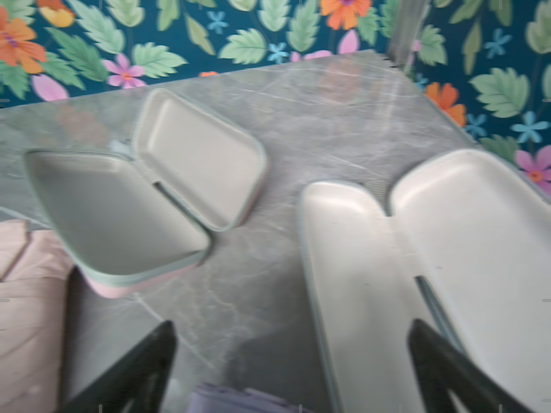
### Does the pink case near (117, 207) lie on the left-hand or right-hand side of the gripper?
Left

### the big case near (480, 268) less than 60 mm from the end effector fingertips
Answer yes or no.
No

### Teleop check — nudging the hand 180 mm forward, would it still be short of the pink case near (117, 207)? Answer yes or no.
No

